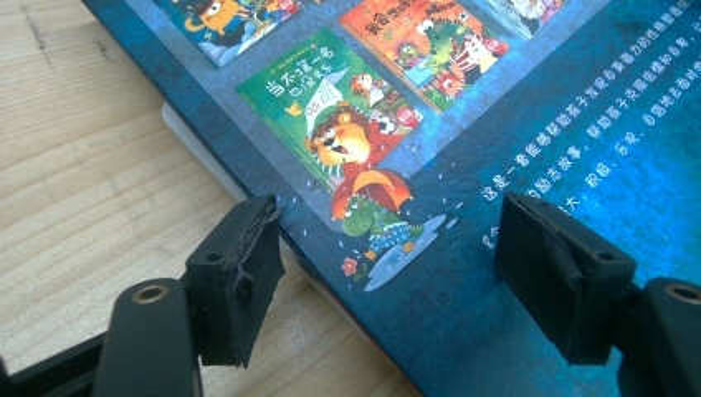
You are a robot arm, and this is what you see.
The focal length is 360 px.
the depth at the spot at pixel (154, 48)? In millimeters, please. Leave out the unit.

118

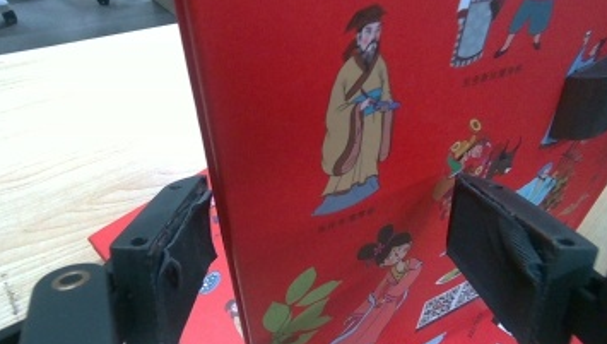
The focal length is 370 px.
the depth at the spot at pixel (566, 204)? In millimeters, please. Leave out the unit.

189

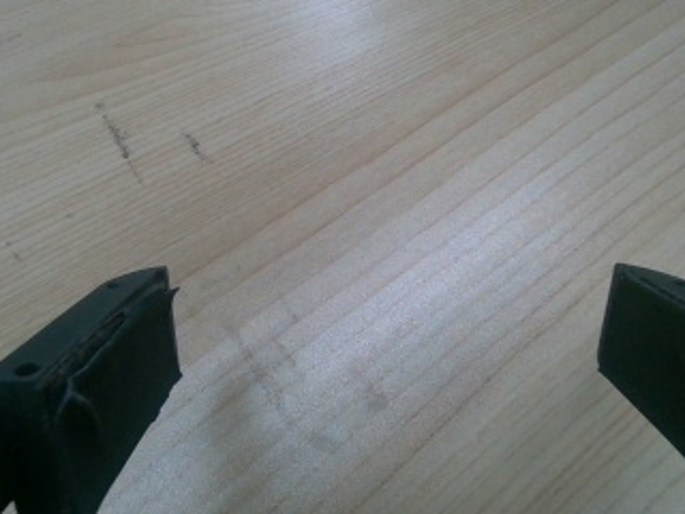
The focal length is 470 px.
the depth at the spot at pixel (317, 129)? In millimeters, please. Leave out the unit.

160

